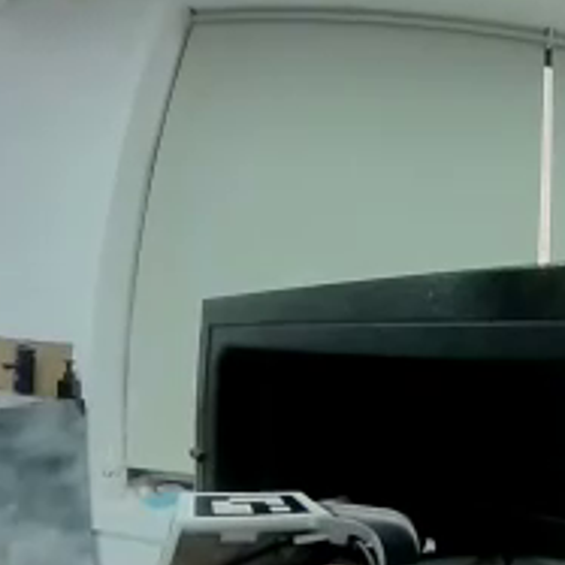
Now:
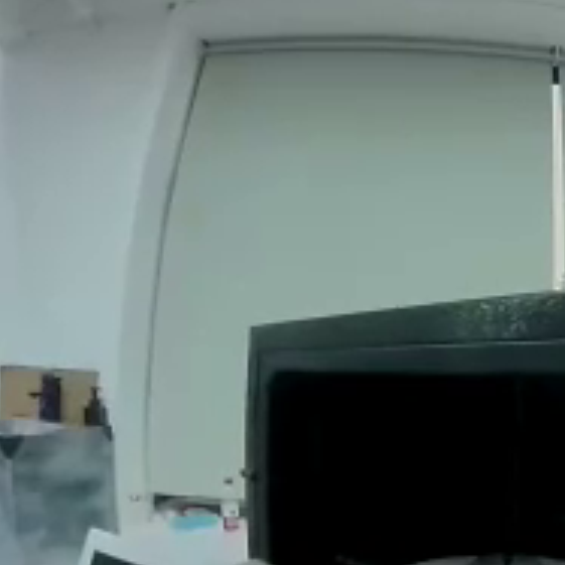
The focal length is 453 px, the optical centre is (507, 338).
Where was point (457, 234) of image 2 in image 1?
[441, 215]
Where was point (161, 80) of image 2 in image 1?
[146, 48]
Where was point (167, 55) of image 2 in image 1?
[153, 24]
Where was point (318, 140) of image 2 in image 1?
[303, 115]
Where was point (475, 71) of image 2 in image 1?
[467, 50]
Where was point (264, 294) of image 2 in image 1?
[240, 271]
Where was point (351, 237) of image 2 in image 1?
[334, 214]
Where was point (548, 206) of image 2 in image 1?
[535, 191]
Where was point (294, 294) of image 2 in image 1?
[273, 271]
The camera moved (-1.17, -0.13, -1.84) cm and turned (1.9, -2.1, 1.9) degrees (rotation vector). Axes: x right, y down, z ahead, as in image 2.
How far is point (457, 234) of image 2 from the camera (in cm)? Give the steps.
Match in image 1: (441, 215)
Lens distortion: small
With the camera's turn undone = (441, 215) rotated by (-1.9, 2.1, -1.9) degrees = (455, 233)
Shift in x = 455 - 457 = -2 px, too small to triangulate
Depth ≈ 187.4 cm
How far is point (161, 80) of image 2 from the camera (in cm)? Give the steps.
Match in image 1: (146, 48)
Lens distortion: too large to triangulate
Depth ≈ 154.7 cm
